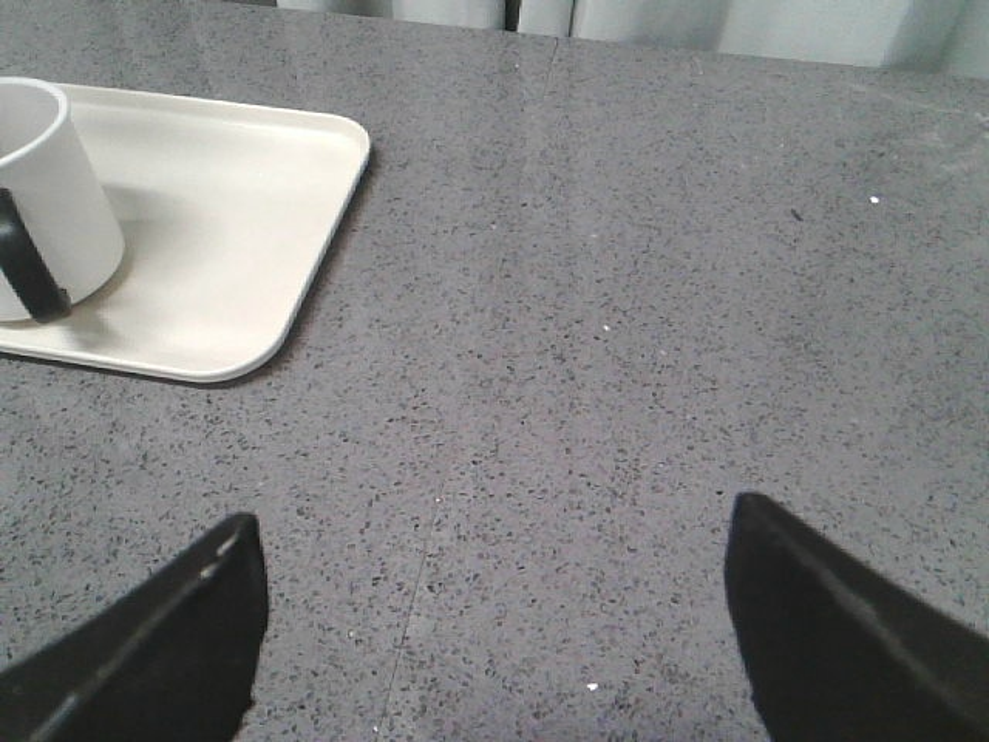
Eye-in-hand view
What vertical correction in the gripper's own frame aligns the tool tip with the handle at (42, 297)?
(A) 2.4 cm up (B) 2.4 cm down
(B) 2.4 cm down
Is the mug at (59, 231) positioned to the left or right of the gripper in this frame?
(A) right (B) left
(B) left
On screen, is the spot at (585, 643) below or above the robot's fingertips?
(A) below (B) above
(A) below
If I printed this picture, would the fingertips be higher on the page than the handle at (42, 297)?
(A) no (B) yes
(A) no
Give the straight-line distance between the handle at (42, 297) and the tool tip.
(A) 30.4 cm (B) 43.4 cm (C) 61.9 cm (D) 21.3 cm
(A) 30.4 cm
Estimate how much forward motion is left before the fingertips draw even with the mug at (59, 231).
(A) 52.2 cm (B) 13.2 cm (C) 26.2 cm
(C) 26.2 cm
